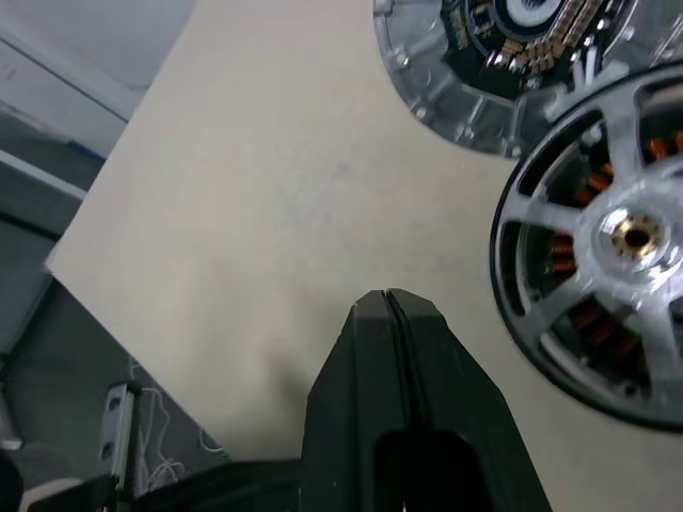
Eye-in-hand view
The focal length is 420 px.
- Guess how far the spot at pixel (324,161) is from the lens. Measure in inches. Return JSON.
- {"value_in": 10.3}
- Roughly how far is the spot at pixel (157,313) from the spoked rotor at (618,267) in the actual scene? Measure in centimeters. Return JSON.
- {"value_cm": 28.7}
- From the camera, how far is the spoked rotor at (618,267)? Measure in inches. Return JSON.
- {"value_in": 4.4}
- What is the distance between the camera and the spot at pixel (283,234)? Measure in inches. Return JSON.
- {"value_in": 10.1}
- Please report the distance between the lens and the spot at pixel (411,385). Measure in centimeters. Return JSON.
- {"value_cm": 6.4}
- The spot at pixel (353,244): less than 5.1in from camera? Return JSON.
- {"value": false}
